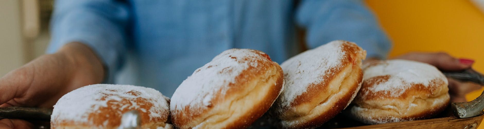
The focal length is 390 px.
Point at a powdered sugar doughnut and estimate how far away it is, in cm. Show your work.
Pixel: (399, 91)
Opposite edges: (355, 98), (446, 86)
Apparent span = √((446 - 355)² + (98 - 86)²) = 92 px
Real span ≈ 8.5 cm
Distance = focal length × real span / apparent span = 390 × 8.5 / 92 = 36.0 cm
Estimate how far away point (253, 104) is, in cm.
29.2
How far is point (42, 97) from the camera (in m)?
0.40
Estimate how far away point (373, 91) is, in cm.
36.2
